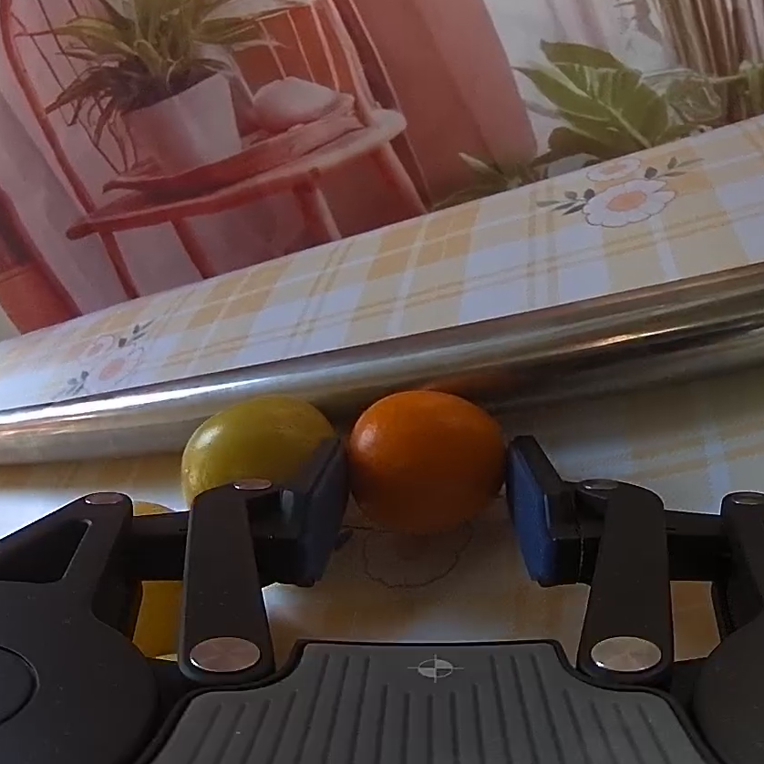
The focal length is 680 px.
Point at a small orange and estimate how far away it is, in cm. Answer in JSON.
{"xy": [425, 454], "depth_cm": 13.2}
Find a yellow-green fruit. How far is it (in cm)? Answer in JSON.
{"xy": [258, 438], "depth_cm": 15.1}
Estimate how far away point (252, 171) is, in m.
0.667
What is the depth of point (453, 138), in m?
0.610
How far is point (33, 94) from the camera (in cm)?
65.7
